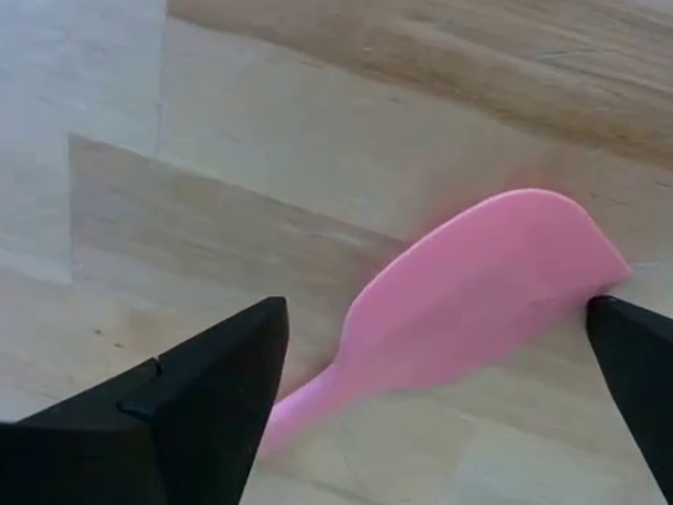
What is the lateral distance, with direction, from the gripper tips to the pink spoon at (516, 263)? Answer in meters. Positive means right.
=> 0.011
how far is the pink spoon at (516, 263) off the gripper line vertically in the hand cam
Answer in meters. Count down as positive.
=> -0.019
